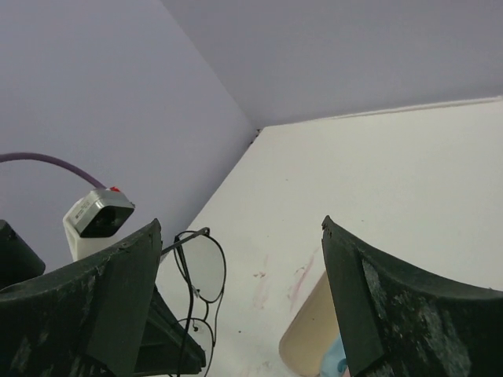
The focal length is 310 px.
Input: Is 0.5 m more than the distance from the fingertips to the light-blue cloth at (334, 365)?
1) Yes
2) No
Output: 1
